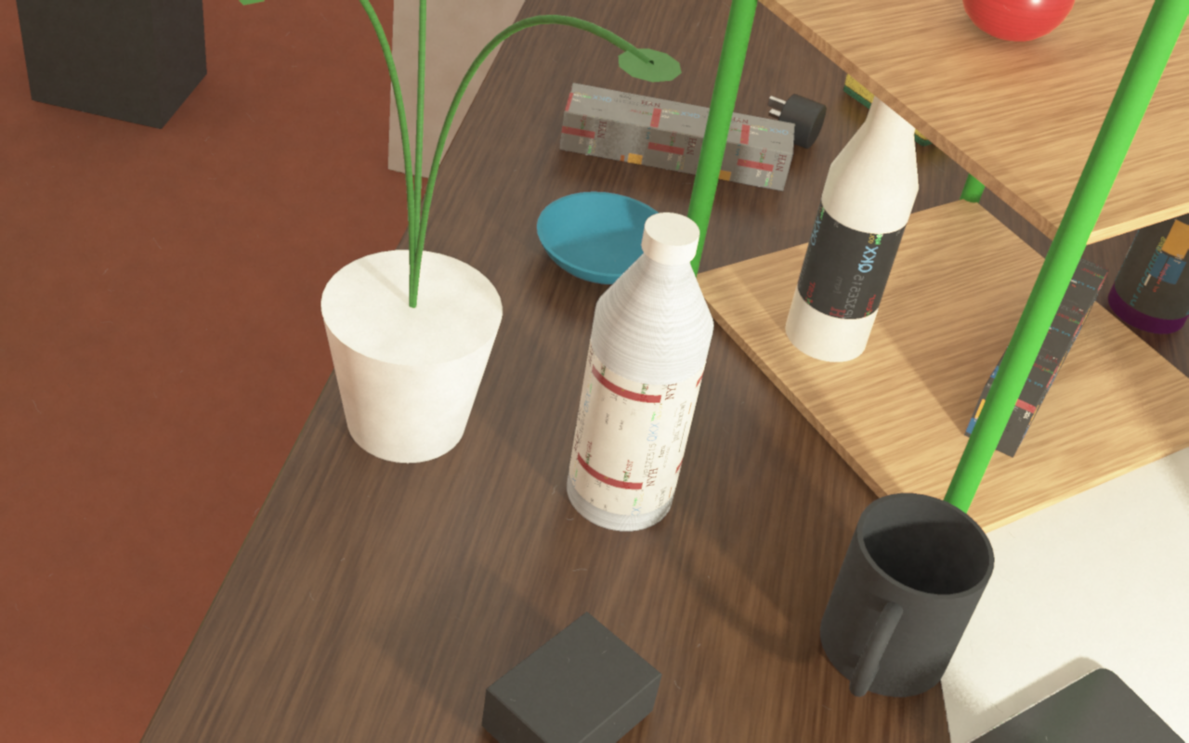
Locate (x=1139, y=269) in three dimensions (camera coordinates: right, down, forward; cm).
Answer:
(41.7, -7.8, 109.5)

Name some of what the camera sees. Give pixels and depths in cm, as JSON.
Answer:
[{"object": "bowl", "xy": [594, 234], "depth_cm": 111.1}, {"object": "bottle", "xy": [855, 239], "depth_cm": 95.3}]

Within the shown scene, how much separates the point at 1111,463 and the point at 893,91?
1.071 feet

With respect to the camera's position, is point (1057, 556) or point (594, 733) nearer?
point (594, 733)

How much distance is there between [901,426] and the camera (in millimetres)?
983

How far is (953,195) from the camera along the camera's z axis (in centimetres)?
122.4

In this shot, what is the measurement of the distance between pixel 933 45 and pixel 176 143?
170.2 centimetres

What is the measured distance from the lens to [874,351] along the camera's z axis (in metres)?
1.039

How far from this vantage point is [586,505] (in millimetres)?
890

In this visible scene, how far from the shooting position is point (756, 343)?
3.378 ft

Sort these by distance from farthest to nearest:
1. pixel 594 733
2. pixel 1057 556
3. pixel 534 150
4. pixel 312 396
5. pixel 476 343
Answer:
pixel 312 396 > pixel 534 150 > pixel 1057 556 > pixel 476 343 > pixel 594 733

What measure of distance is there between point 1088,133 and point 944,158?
1.467ft

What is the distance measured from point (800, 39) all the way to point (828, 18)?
52.2 cm

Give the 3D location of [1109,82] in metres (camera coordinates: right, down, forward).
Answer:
(0.314, -0.176, 0.872)

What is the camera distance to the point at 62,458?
1.794 meters

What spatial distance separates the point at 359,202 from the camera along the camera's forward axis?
2.268 m

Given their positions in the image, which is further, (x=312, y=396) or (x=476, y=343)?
(x=312, y=396)

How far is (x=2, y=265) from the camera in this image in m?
2.049
